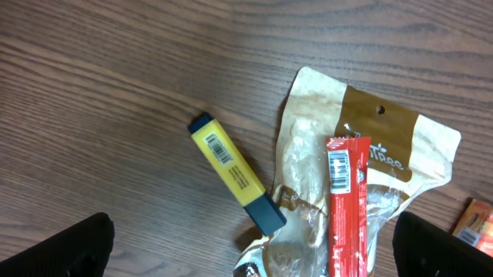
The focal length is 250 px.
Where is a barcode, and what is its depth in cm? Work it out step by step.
Location: (337, 156)
Opposite edges: (338, 150), (341, 193)
Span in the image = sqrt((341 - 338)^2 + (193 - 150)^2) = 43 px
True span: about 3.3 cm
Depth = focal length * true span / span in the image = 250 * 3.3 / 43 = 19.2 cm
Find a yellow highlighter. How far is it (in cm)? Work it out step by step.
Location: (211, 138)
Opposite edges: (197, 119), (276, 229)
Span in the image = sqrt((276 - 197)^2 + (229 - 119)^2) = 135 px
True span: about 11.7 cm
Depth = focal length * true span / span in the image = 250 * 11.7 / 135 = 21.7 cm
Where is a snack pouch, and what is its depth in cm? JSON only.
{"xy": [331, 110], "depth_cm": 20.5}
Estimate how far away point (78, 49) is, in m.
0.205
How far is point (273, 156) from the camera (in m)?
0.227
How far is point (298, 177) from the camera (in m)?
0.207
